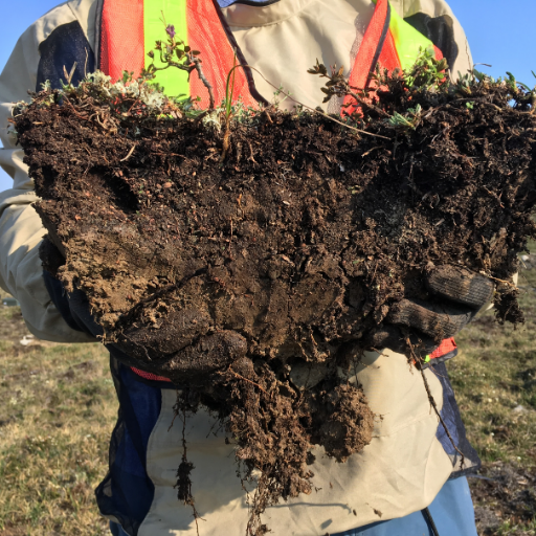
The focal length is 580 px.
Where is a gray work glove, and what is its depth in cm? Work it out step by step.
Location: (434, 310)
Edge pixels: (377, 348), (488, 277)
Size in the image = √((488 − 377)² + (348 − 277)²) = 132 px
True size ≈ 9.5 cm
Distance = focal length × true size ÷ size in the image = 580 × 9.5 ÷ 132 = 41.7 cm
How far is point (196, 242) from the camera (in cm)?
41.6
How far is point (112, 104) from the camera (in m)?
0.41
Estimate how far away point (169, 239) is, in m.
0.41
